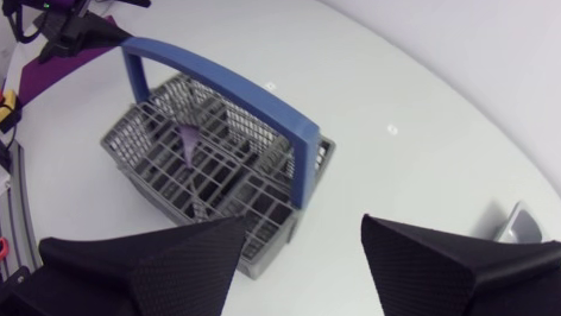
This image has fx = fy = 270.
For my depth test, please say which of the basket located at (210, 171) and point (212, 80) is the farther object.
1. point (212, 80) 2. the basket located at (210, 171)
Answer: 2
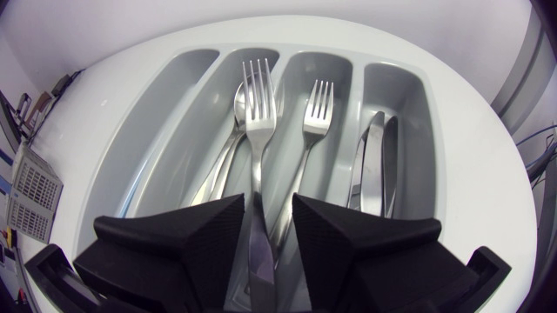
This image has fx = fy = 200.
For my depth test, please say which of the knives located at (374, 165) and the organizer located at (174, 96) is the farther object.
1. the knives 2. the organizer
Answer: 2
